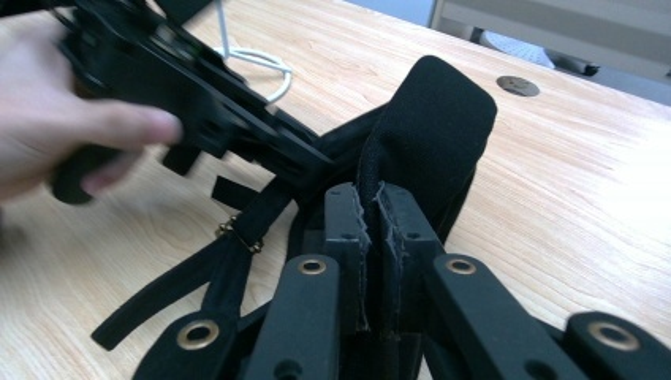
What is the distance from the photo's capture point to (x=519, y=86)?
0.40 meters

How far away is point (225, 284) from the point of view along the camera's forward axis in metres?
0.15

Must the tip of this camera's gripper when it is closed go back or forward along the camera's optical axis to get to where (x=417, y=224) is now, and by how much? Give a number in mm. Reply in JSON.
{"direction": "back", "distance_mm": 28}

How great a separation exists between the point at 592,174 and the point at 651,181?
5.0cm

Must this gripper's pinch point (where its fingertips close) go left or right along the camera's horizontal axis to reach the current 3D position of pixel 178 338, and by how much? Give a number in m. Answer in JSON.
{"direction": "left", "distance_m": 0.034}

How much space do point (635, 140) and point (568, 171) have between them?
11.2 centimetres

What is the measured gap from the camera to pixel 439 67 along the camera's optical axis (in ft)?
0.48

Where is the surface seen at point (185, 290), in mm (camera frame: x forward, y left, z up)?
(181, 79, -53)

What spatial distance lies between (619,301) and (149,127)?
276mm

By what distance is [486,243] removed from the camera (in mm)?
232

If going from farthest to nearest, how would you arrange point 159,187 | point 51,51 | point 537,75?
point 537,75 → point 159,187 → point 51,51

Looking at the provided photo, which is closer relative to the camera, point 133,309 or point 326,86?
point 133,309

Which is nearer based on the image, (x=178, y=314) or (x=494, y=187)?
(x=178, y=314)

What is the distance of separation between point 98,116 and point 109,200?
0.371 ft

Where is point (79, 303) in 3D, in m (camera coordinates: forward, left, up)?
(0.181, 0.135, -0.060)

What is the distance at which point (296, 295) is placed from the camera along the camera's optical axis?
0.06m

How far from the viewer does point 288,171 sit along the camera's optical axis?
0.610ft

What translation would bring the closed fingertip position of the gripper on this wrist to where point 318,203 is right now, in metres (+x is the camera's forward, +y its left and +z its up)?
(0.079, 0.018, -0.001)

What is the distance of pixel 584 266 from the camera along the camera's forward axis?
224mm

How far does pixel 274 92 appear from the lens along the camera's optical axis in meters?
0.35

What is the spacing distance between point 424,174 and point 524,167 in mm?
200

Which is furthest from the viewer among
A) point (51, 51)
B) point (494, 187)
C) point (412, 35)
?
point (412, 35)

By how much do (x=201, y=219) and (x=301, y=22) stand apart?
369 mm

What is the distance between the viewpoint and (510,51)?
1.75m

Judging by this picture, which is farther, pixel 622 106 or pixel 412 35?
pixel 412 35

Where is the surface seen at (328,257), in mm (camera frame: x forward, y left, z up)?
(73, 1, -14)

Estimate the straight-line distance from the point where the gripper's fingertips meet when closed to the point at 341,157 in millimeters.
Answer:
85
